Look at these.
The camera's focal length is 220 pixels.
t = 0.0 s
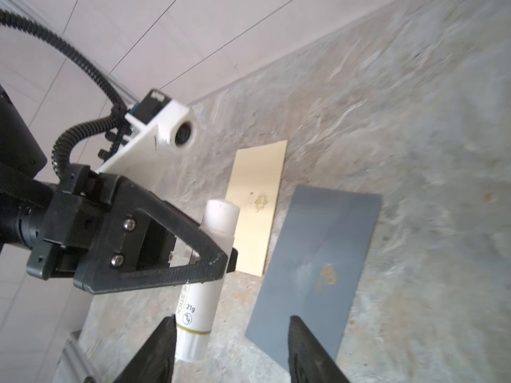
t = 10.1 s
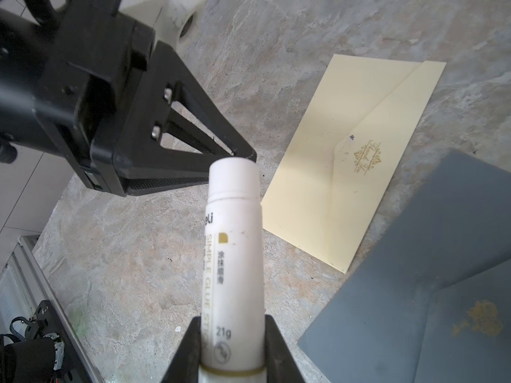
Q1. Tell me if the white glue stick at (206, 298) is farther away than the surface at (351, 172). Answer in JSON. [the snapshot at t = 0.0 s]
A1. {"answer": false}

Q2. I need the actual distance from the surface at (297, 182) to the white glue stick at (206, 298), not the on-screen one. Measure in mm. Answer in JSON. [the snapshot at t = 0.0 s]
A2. {"answer_mm": 257}

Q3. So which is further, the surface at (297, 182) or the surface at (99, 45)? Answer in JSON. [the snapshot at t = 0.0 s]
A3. {"answer": "surface at (99, 45)"}

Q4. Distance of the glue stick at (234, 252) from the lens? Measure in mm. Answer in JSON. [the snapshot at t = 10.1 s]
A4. {"answer_mm": 73}

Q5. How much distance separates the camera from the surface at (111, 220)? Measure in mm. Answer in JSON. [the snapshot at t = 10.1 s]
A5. {"answer_mm": 352}

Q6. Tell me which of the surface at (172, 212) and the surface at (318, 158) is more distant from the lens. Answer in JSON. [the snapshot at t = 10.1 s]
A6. {"answer": "surface at (172, 212)"}

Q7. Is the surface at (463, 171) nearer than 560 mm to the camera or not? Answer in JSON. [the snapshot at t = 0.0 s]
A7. {"answer": true}

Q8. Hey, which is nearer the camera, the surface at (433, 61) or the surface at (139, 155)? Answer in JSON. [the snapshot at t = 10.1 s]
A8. {"answer": "surface at (139, 155)"}

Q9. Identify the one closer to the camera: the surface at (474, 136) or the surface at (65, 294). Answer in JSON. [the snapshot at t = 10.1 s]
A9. {"answer": "surface at (474, 136)"}

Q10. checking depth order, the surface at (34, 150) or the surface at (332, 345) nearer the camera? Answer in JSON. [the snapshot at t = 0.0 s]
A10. {"answer": "surface at (34, 150)"}

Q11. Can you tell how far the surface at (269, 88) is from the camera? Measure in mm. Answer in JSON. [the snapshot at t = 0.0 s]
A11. {"answer_mm": 483}

